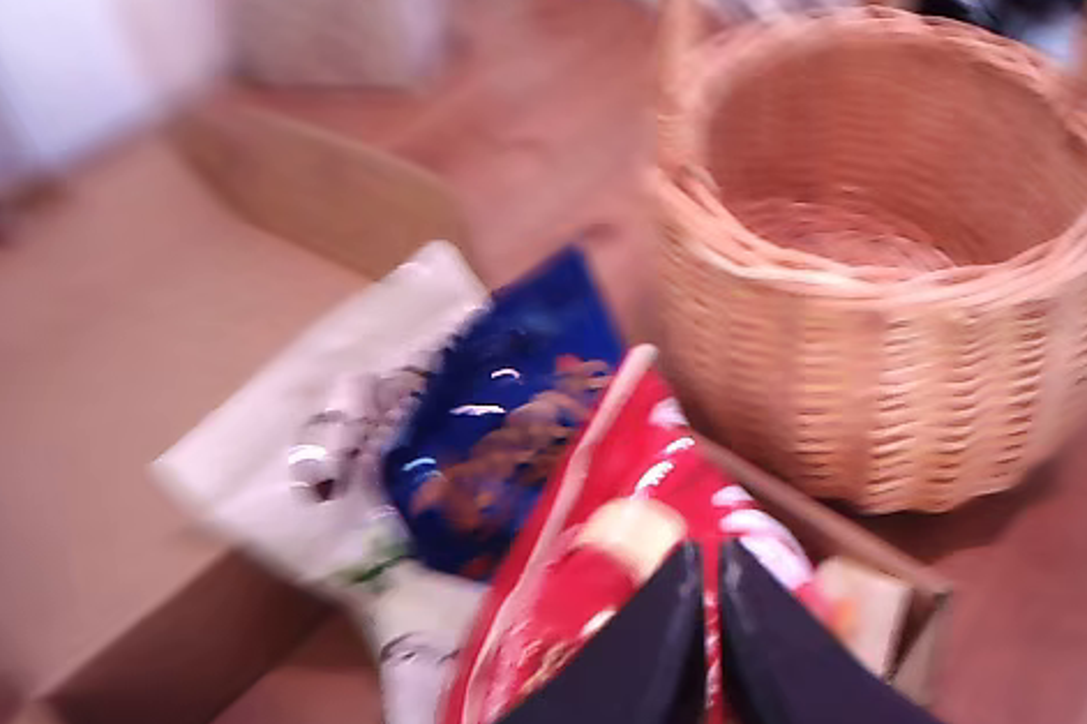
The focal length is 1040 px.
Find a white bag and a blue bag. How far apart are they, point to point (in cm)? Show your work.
White bag: pixel (315, 430), depth ≈ 36.5 cm
Blue bag: pixel (495, 416), depth ≈ 34.2 cm
Gap across the image ≈ 6.7 cm
Depth gap = 36.5 - 34.2 = 2.3 cm
Total distance = sqrt(gap across the image^2 + depth gap^2) = sqrt(6.7^2 + 2.3^2) = 7.1 cm
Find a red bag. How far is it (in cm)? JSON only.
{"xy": [612, 552], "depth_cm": 29.0}
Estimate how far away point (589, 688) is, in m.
0.093
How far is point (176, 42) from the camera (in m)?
0.701
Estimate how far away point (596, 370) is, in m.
0.355
